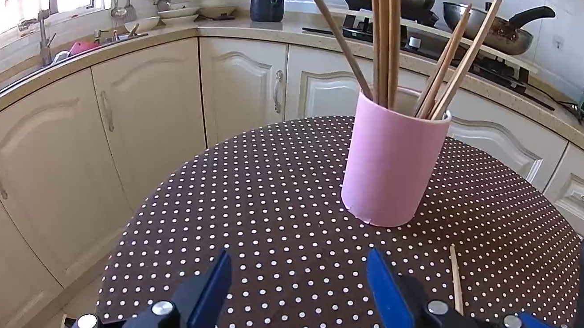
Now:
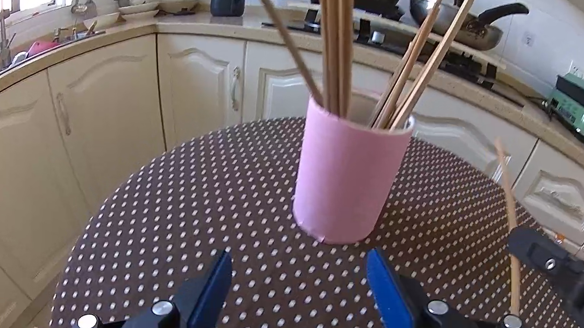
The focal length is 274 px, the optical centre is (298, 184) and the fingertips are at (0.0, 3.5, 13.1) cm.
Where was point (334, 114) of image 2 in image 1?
[383, 105]
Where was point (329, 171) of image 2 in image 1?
[376, 159]
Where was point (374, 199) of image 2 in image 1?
[416, 184]
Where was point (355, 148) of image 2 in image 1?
[400, 136]
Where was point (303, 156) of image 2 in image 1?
[353, 146]
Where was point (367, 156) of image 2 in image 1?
[410, 143]
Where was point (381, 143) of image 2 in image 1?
[423, 130]
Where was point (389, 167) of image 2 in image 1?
[430, 153]
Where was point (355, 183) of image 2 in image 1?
[401, 168]
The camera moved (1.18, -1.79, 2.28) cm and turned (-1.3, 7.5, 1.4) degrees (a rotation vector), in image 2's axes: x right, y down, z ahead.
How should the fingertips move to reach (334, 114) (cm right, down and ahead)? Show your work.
In image 1: (383, 105)
Lens distortion: too large to triangulate
Depth by eye ≈ 16.8 cm
Right of the camera ≈ 2.3 cm
Down from the camera ≈ -4.5 cm
From the fingertips = (right, down, depth) - fingertips = (2.3, -4.5, 16.8) - (0.0, 3.5, 13.1) = (2.3, -8.0, 3.7) cm
Between the fingers? no
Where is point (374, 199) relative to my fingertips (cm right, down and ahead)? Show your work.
In image 1: (416, 184)
Lens distortion: small
With the camera's turn undone = (416, 184) rotated by (1.3, -7.5, -1.4) degrees = (375, 176)
Disparity in y = 176 - 199 = -23 px
Pixels from centre = 176 - 184 = -8 px
Depth = (focal length × move down - pixels from centre × move ahead) / disparity = (274 × (-1.79) - (-8) × 2.28) / (-23) = (-490.46 - (-18.24)) / (-23) = -472.22 / (-23) = 20.5 cm
Right of the camera ≈ 5.9 cm
Down from the camera ≈ 1.1 cm
From the fingertips = (right, down, depth) - fingertips = (5.9, 1.1, 20.5) - (0.0, 3.5, 13.1) = (5.9, -2.4, 7.4) cm
Between the fingers? no
